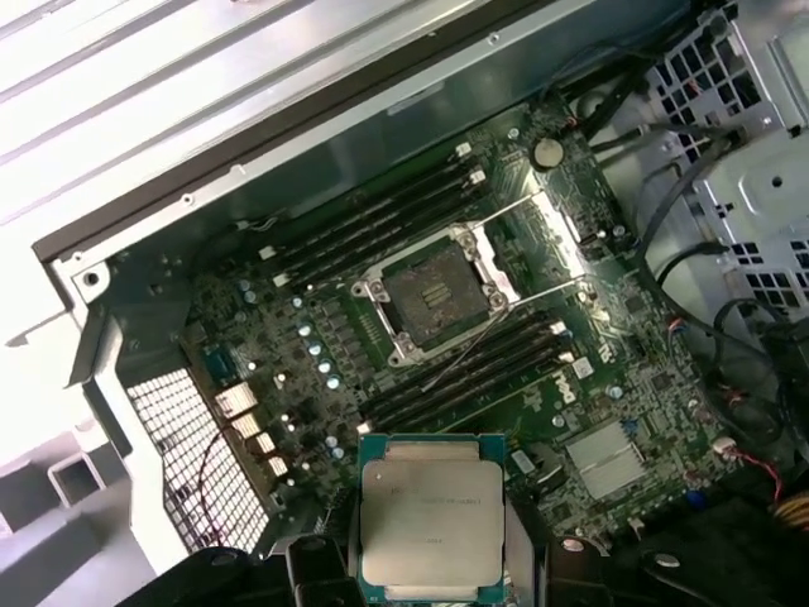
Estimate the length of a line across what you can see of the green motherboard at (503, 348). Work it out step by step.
Actual span ≈ 29.6 cm
Endpoints: (255, 463), (642, 284)
Span in pixels = √((642 - 255)² + (463 - 284)²) = 426 px
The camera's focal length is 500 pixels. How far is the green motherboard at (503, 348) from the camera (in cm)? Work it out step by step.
Depth = focal length · actual span / span in pixels = 500 · 29.6 / 426 = 34.7 cm
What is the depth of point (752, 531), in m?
0.30
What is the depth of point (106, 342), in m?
0.21
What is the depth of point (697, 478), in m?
0.36
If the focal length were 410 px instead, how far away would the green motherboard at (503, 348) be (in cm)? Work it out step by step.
Depth = focal length · actual span / span in pixels = 410 · 29.6 / 426 = 28.5 cm
